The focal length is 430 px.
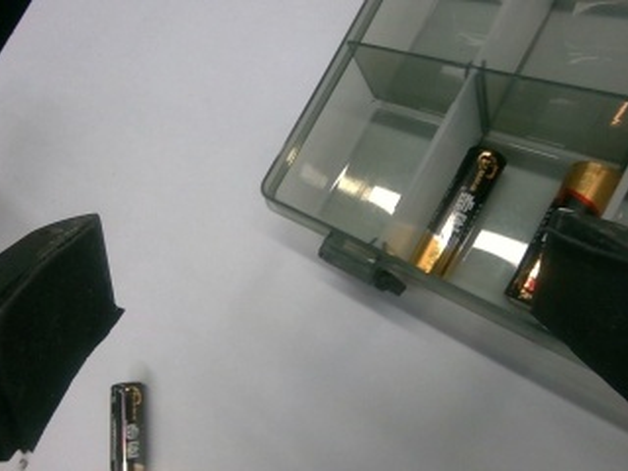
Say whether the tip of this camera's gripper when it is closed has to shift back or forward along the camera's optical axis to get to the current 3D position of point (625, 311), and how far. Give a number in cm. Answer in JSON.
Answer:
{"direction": "back", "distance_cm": 4.1}

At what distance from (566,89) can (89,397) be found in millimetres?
237

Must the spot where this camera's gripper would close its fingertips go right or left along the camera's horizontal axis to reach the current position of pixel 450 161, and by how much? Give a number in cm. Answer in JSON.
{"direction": "right", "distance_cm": 4.3}

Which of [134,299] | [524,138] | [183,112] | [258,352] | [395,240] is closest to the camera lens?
[395,240]

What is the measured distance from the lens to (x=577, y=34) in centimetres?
16.2

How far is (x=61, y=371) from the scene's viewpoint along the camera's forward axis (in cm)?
6.6

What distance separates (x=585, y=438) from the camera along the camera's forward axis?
0.419ft

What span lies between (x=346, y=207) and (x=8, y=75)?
1.136 ft

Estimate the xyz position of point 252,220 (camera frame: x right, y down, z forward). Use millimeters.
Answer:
(-29, -7, 198)

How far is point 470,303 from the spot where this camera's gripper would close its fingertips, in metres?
0.040

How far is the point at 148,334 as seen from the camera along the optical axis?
0.205m

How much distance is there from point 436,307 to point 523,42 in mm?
101

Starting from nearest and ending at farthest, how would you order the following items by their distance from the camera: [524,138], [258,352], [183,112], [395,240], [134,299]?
[395,240]
[524,138]
[258,352]
[134,299]
[183,112]

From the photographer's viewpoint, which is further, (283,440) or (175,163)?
(175,163)

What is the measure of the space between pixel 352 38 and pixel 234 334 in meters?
0.128

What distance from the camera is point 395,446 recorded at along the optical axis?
0.484ft

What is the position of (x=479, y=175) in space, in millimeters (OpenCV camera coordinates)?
(58, -21, 153)

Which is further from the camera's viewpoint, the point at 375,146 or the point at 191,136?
the point at 191,136

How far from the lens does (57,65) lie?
319mm

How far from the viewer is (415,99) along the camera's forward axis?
16.9 centimetres

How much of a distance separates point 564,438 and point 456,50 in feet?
0.482

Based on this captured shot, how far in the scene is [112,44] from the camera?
11.58 inches

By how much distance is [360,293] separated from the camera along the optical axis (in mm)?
167

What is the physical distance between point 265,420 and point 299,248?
7.1cm

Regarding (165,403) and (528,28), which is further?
(165,403)

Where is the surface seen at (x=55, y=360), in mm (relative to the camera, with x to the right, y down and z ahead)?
(-40, 20, 64)

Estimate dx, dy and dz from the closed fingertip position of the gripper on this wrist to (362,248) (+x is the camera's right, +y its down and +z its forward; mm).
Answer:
(12, -3, 17)
